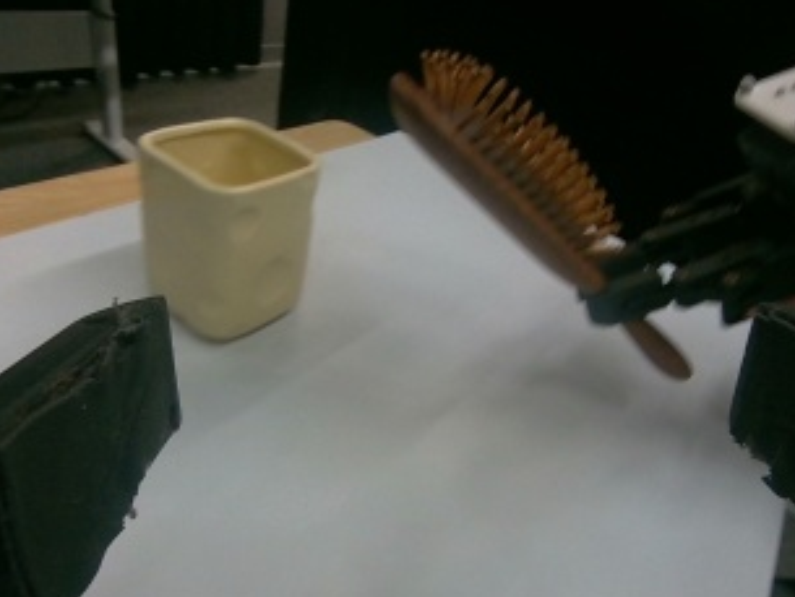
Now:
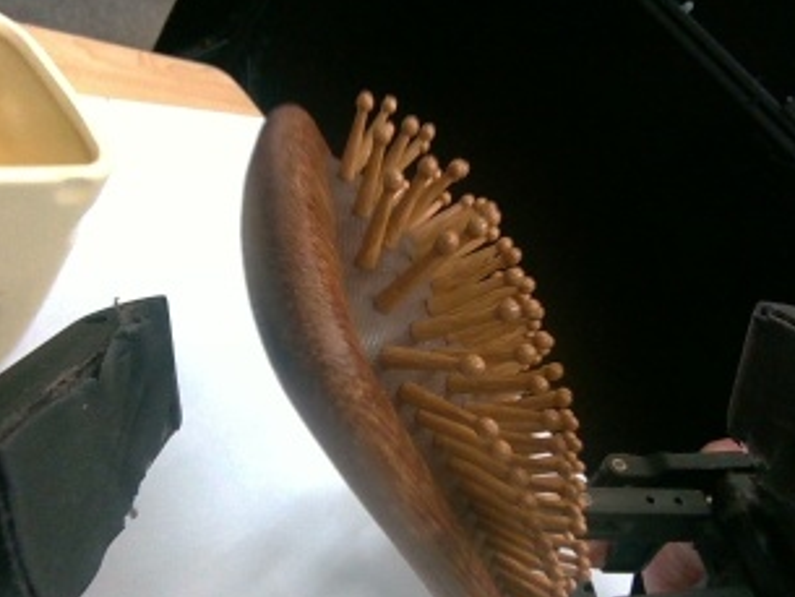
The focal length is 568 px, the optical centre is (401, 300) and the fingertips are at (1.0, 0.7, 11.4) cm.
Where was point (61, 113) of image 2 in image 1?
[284, 151]
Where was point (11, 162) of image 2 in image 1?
[279, 173]
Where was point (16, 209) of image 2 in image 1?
[289, 195]
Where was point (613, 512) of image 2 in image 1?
[669, 235]
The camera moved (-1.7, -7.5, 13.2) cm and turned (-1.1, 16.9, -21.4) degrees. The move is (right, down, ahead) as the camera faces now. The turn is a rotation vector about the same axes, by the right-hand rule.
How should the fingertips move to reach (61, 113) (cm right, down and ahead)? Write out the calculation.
Match in image 1: (284, 151)
Lens distortion: small
Corrected for the turn = (284, 151) rotated by (1.1, -16.9, 21.4) degrees = (170, 56)
Shift in x = 170 − 61 = 109 px
Pixels from centre = 170 − 401 = -231 px
Depth = (focal length × move right − pixels from centre × move ahead) ÷ shift = (568 × (-1.7) − (-231) × 13.2) ÷ 109 = (-965.6 − (-3049.2)) ÷ 109 = 2083.6 ÷ 109 = 19.1 cm
Right of the camera ≈ -11.6 cm
Down from the camera ≈ -6.4 cm
Offset = (right, down, depth) − fingertips = (-11.6, -6.4, 19.1) − (1.0, 0.7, 11.4) = (-12.6, -7.1, 7.7) cm
Would closing now pinch that exact spot? no
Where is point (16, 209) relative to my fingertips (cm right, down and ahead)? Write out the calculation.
Match in image 1: (289, 195)
Lens distortion: small
Corrected for the turn = (289, 195) rotated by (1.1, -16.9, 21.4) degrees = (158, 103)
Shift in x = 158 − 16 = 142 px
Pixels from centre = 158 − 401 = -243 px
Depth = (focal length × move right − pixels from centre × move ahead) ÷ shift = (568 × (-1.7) − (-243) × 13.2) ÷ 142 = (-965.6 − (-3207.6)) ÷ 142 = 2242 ÷ 142 = 15.8 cm
Right of the camera = (x − centre x) × depth ÷ focal length = (16 − 401) × 15.8 ÷ 568 = -10.7 cm
Down from the camera = (y − centre y) × depth ÷ focal length = (209 − 300) × 15.8 ÷ 568 = -2.5 cm
Offset = (right, down, depth) − fingertips = (-10.7, -2.5, 15.8) − (1.0, 0.7, 11.4) = (-11.7, -3.2, 4.4) cm
Would closing now pinch that exact spot? no
